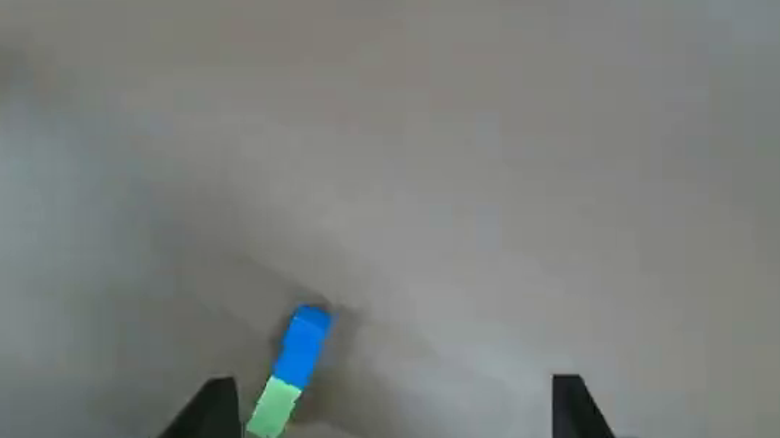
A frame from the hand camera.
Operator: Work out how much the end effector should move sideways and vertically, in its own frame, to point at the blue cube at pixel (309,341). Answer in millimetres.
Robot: 58 millimetres left, 47 millimetres down
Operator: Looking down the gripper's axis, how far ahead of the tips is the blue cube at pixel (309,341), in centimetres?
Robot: approx. 14.4 centimetres
